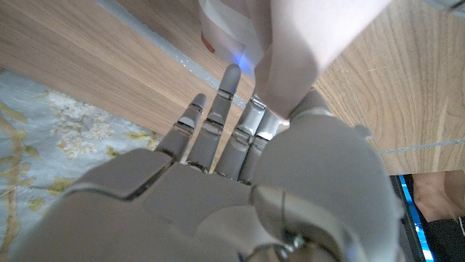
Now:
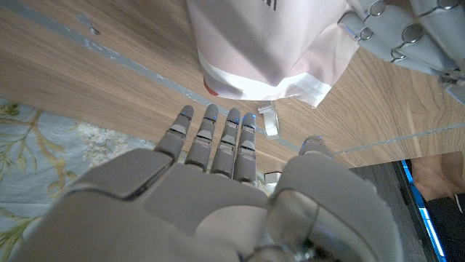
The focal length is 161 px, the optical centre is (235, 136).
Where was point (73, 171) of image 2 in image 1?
[34, 146]
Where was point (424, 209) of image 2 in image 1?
[422, 230]
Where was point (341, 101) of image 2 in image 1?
[368, 89]
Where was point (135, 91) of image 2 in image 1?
[117, 50]
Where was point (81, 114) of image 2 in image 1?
[53, 79]
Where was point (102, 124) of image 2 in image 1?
[80, 96]
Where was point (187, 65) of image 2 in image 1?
[184, 12]
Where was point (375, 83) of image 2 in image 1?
[418, 66]
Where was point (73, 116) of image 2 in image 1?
[43, 81]
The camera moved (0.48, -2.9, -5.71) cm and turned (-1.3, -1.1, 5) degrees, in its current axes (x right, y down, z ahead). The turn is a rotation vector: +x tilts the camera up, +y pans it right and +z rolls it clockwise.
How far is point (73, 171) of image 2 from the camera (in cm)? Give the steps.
In image 1: (34, 146)
Lens distortion: small
Without the rotation = (34, 146) rotated by (1.3, 1.1, -5) degrees = (44, 159)
Disparity in x = 44 - 73 = -29 px
Pixels from centre = 44 - 235 = -191 px
Depth = (focal length × move right - pixels from centre × move ahead) / disparity = (161 × 0.48 - (-191) × (-5.71)) / (-29) = (77.28 - 1090.61) / (-29) = -1013.33 / (-29) = 34.9 cm
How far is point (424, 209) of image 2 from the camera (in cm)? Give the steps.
In image 1: (422, 230)
Lens distortion: small, but non-square pixels can throw off triangulation
Depth by eye ≈ 127.5 cm
